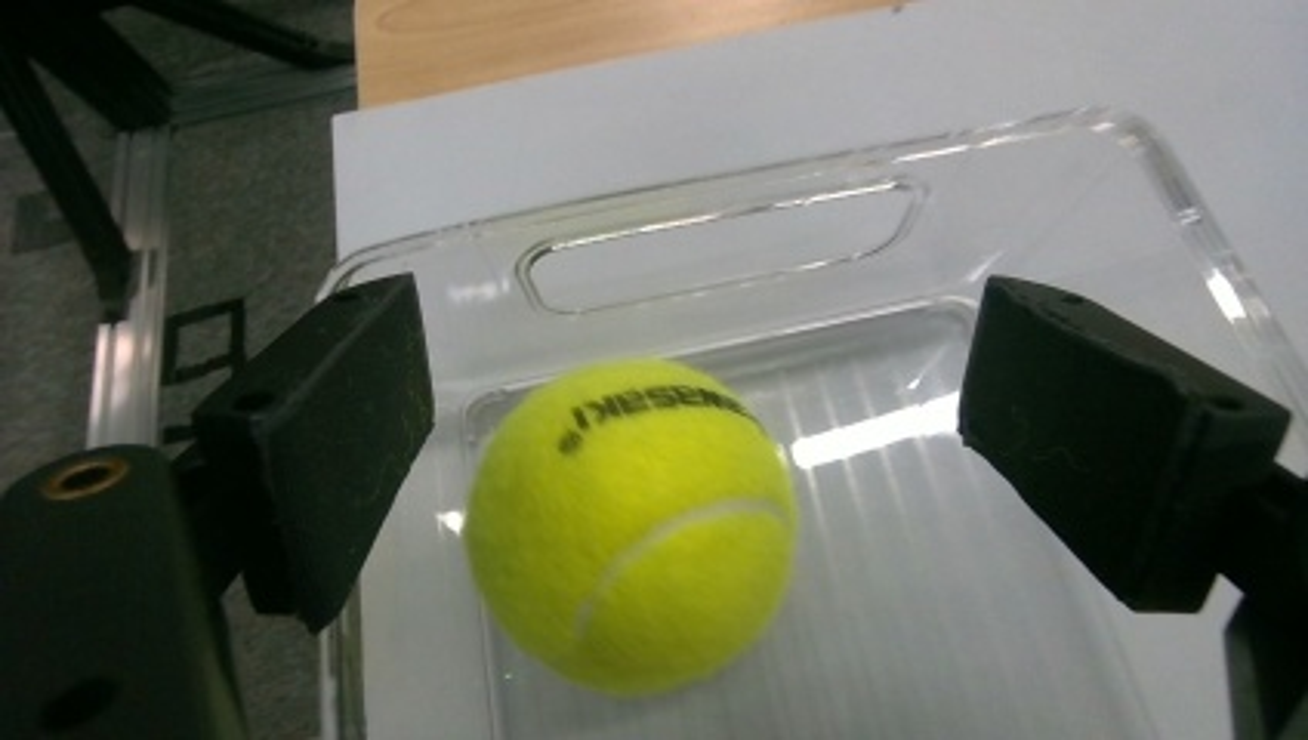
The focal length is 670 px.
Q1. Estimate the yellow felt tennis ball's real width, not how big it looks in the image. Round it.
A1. 0.06 m

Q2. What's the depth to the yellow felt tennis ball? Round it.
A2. 0.12 m

